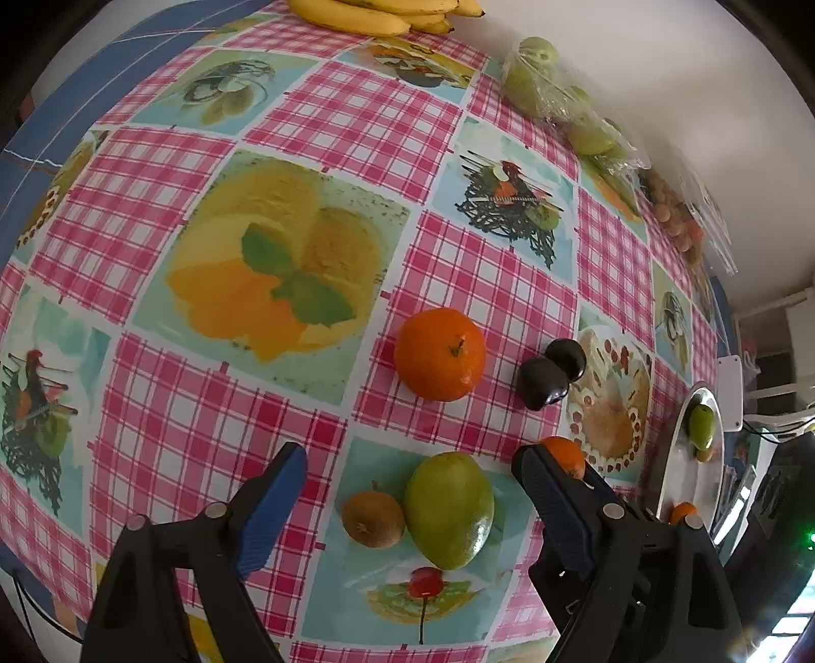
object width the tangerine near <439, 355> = 3.7 centimeters
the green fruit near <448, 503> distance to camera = 11.0 centimeters
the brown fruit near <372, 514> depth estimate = 11.0 centimeters
